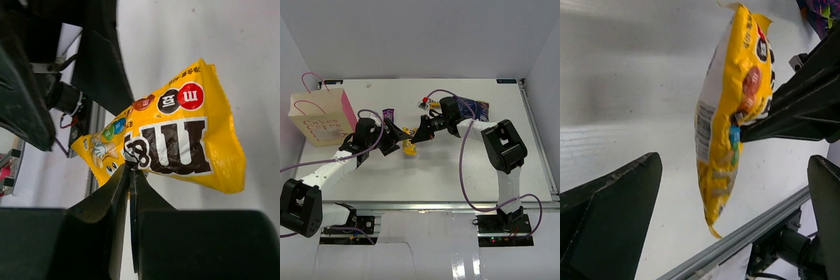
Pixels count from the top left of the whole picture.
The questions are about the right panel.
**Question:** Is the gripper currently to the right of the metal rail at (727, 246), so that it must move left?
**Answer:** yes

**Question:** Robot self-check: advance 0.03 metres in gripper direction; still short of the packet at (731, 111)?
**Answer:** no

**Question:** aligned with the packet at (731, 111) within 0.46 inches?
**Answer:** no

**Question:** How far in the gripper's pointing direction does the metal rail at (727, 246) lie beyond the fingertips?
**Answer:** approximately 5.8 centimetres

